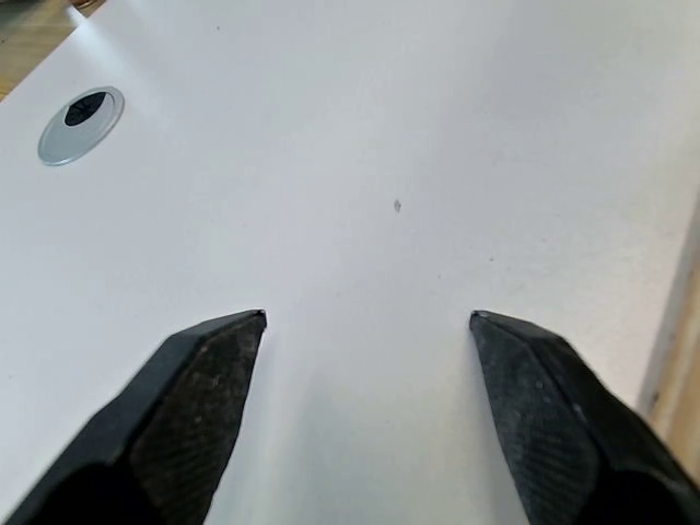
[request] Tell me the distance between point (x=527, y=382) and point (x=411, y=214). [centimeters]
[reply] Approximately 8.4 cm.
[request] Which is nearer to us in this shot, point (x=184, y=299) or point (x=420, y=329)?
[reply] Point (x=420, y=329).
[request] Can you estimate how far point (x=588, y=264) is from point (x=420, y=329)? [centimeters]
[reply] Approximately 5.9 cm.
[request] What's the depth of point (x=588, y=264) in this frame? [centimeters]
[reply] Approximately 11.0 cm.
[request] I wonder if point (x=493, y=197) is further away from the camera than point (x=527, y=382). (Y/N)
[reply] Y.
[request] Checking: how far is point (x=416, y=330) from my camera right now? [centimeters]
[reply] Approximately 11.4 cm.
